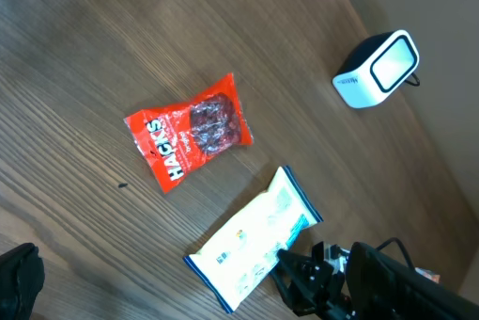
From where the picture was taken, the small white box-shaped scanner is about 51.8 cm away.
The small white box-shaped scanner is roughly 9.9 cm across.
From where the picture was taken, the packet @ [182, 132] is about 40.9 cm away.
